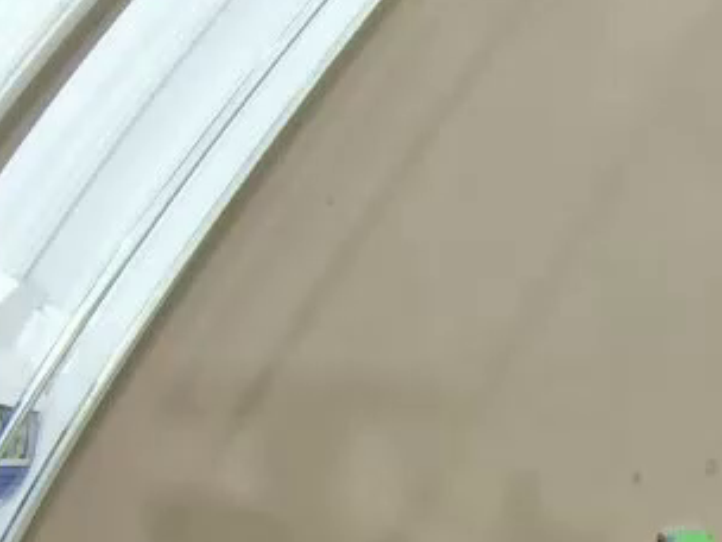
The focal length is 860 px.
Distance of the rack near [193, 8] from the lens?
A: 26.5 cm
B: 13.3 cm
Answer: A: 26.5 cm
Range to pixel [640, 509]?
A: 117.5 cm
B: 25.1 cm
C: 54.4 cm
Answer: B: 25.1 cm
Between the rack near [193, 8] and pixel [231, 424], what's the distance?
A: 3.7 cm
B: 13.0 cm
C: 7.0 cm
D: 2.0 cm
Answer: B: 13.0 cm
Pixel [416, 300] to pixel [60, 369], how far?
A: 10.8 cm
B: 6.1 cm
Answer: A: 10.8 cm
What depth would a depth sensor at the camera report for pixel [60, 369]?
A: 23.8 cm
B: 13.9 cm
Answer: A: 23.8 cm
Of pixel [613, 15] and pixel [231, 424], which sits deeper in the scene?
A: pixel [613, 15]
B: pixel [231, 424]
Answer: A: pixel [613, 15]
